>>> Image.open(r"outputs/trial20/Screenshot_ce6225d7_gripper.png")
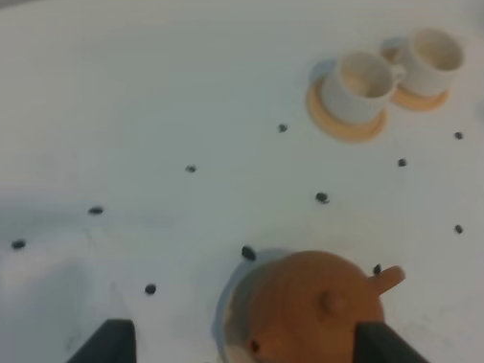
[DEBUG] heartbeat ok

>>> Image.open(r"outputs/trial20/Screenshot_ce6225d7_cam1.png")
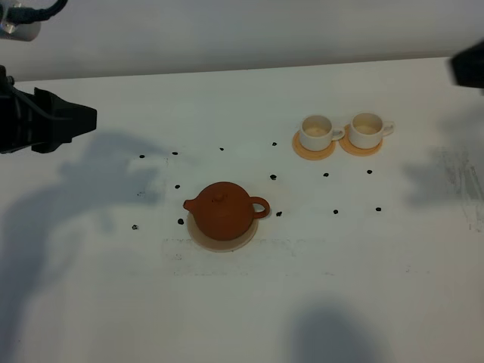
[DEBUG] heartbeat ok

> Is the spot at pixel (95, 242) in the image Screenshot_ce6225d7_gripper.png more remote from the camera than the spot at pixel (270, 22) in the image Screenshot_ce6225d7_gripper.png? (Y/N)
N
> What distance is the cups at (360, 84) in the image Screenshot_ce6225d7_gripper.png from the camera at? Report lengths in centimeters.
50.8
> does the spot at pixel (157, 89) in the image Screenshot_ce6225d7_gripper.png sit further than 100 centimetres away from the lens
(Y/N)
N
